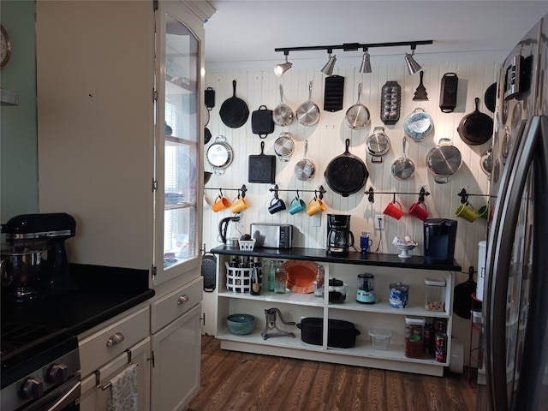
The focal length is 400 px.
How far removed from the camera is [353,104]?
3299mm

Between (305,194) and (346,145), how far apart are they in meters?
0.54

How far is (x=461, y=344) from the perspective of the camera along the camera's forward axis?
9.92 feet

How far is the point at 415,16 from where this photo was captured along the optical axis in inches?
95.2

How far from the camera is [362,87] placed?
328 centimetres

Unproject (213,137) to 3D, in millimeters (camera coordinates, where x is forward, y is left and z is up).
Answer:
(3621, 542, 612)

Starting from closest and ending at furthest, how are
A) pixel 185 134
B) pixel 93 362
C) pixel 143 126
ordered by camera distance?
pixel 93 362, pixel 143 126, pixel 185 134

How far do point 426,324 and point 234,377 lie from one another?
4.96 ft

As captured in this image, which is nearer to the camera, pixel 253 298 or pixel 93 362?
pixel 93 362

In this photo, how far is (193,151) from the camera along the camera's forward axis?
231 cm

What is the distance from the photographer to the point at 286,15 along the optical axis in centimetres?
244

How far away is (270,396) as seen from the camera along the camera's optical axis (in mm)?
2654

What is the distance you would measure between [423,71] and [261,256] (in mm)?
1930

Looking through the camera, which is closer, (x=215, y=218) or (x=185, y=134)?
(x=185, y=134)

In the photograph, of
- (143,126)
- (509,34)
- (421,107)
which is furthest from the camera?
(421,107)

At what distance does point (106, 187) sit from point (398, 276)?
234 centimetres

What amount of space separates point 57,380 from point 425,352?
262 centimetres

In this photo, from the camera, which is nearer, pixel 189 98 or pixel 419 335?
pixel 189 98

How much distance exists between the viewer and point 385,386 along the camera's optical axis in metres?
2.81

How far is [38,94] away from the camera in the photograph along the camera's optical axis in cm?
192

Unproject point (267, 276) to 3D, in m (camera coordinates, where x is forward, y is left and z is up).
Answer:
(3.47, 0.06, -0.62)

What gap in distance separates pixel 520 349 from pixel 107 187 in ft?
5.60

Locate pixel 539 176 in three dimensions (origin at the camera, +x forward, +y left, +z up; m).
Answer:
(0.77, -0.51, 0.05)
